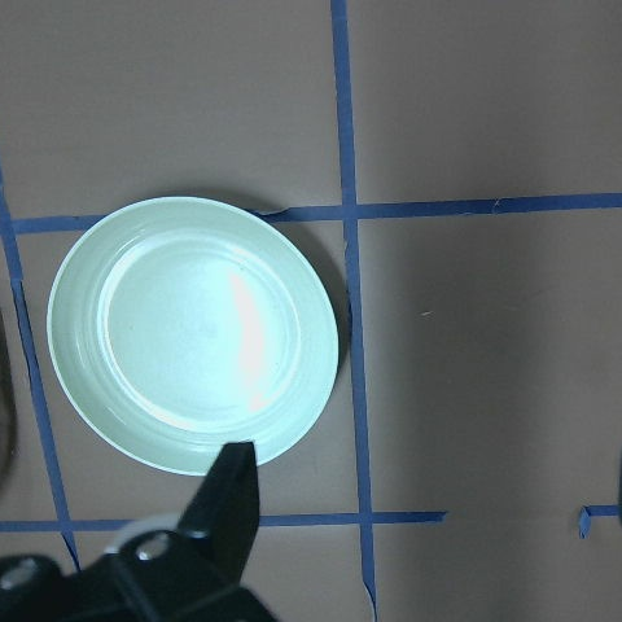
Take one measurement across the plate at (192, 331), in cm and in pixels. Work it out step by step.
Physical size ≈ 19.5 cm
Edges: (52, 358), (332, 309)
Apparent size = √((332 − 52)² + (358 − 309)²) = 284 px
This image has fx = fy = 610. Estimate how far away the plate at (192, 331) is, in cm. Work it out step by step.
Depth = focal length × physical size ÷ apparent size = 610 × 19.5 ÷ 284 = 41.9 cm
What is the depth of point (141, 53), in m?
0.385
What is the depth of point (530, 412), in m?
0.443
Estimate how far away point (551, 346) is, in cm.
43.0
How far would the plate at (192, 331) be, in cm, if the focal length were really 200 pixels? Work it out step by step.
Depth = focal length × physical size ÷ apparent size = 200 × 19.5 ÷ 284 = 13.7 cm
